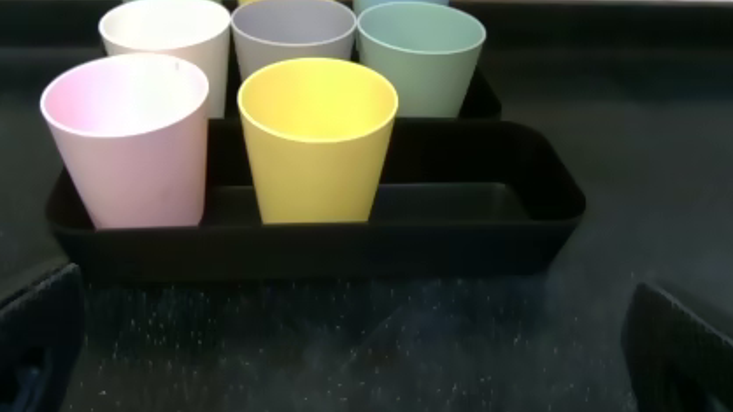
To increase the gap between the pink cup at (127, 137) and the green cup at (419, 56) by moving only the pink cup at (127, 137), do I sweep it right or left in the image? left
Which is nearer the right edge of the frame, the pink cup at (127, 137) or the green cup at (419, 56)? the green cup
Plotting raw top-origin pixel (x, y) centers on a standard y-up chart, which point sits nearer the chart's bottom, the pink cup at (127, 137) or the green cup at (419, 56)? the green cup
